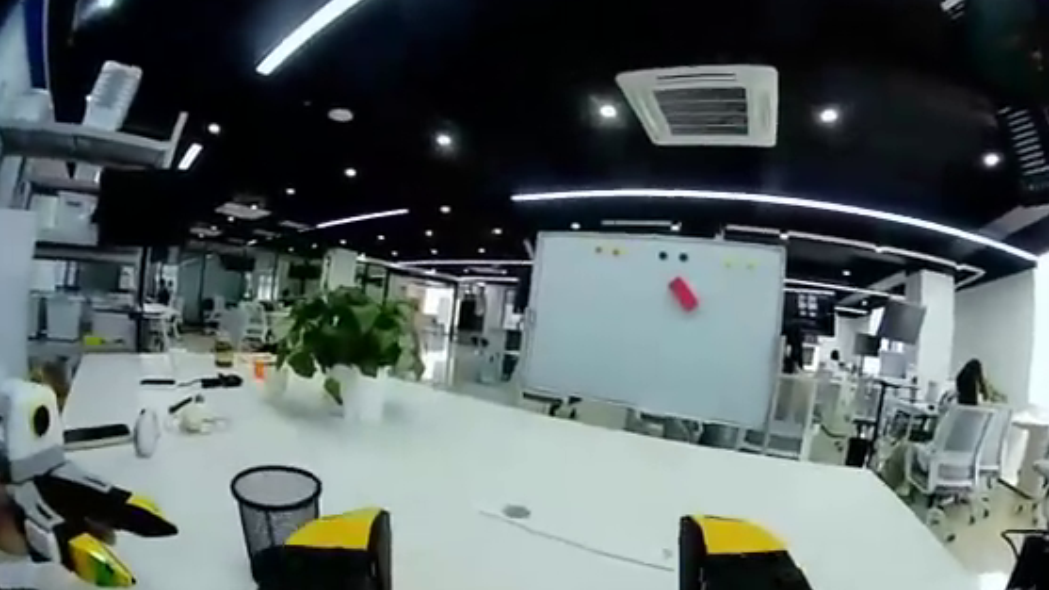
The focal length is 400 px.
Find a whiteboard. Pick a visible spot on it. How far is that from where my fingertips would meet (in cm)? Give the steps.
Where the fingertips would meet: at (555, 506), depth: about 12.8 cm
Whiteboard: at (613, 338), depth: about 136.5 cm
Forward = object depth - fingertip depth = 136.5 - 12.8 = 123.7 cm
Right of the fingertips: about 30.4 cm
Down from the fingertips: about -7.4 cm
Straight-line distance = sqrt(forward^2 + right^2 + down^2) = sqrt(123.7^2 + 30.4^2 + (-7.4)^2) = 127.6 cm
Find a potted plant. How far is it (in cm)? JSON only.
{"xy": [345, 334], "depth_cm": 76.9}
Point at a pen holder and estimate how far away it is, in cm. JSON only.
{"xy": [281, 513], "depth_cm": 26.1}
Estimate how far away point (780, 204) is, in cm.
349.5
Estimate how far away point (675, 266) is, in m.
1.255
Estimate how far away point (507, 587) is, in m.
0.348
